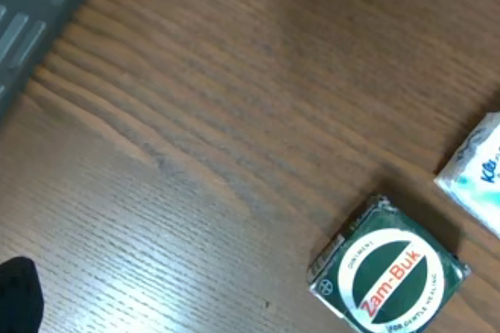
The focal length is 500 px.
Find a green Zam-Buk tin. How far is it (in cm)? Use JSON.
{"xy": [385, 274], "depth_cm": 26.0}
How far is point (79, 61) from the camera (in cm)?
28.5
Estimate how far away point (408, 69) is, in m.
0.29
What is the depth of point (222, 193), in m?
0.28
